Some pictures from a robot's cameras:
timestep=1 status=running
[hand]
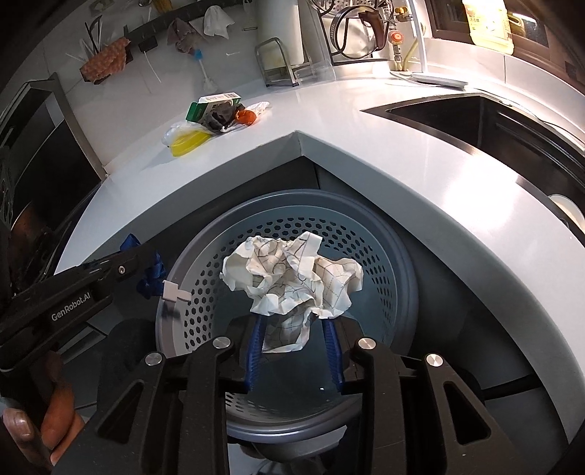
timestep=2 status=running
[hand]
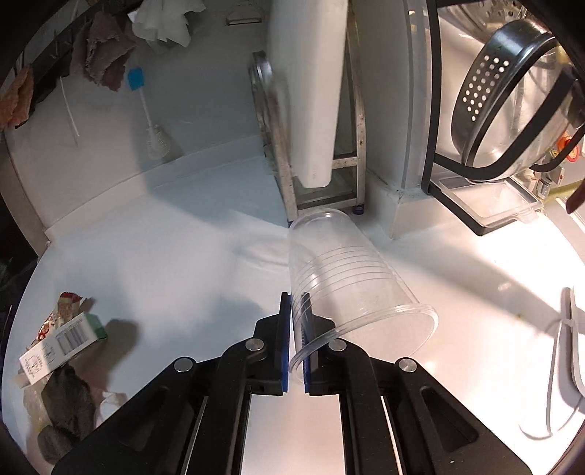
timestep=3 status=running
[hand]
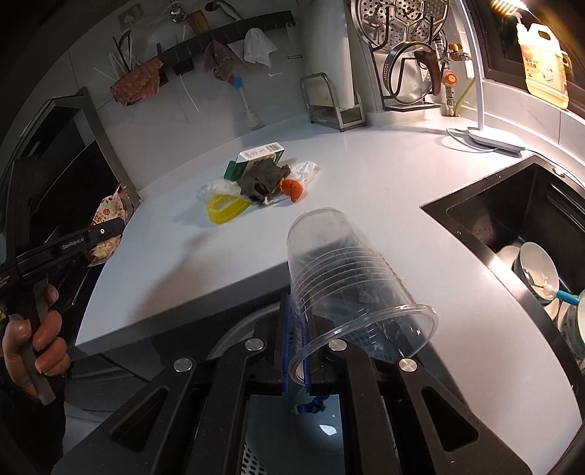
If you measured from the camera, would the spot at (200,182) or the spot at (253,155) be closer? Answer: the spot at (253,155)
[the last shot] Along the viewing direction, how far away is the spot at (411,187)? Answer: about 267 millimetres
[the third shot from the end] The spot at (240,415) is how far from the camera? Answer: about 147 millimetres
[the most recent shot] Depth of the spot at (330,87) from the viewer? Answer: about 436 millimetres
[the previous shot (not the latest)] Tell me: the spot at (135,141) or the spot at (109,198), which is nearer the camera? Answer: the spot at (135,141)
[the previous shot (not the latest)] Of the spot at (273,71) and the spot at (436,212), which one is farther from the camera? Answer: the spot at (436,212)
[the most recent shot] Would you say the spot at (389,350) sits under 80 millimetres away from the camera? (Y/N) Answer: N
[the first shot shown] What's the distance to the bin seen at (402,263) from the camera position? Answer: about 171 millimetres
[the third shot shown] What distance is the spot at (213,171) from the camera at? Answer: about 577 millimetres
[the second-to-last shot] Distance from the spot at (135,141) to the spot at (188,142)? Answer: about 109 millimetres
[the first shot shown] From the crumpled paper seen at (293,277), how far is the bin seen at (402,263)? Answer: about 115 millimetres
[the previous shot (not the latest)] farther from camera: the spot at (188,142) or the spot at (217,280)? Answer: the spot at (188,142)
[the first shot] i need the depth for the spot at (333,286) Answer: about 99 millimetres
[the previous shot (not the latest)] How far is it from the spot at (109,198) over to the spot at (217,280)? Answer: about 384 millimetres
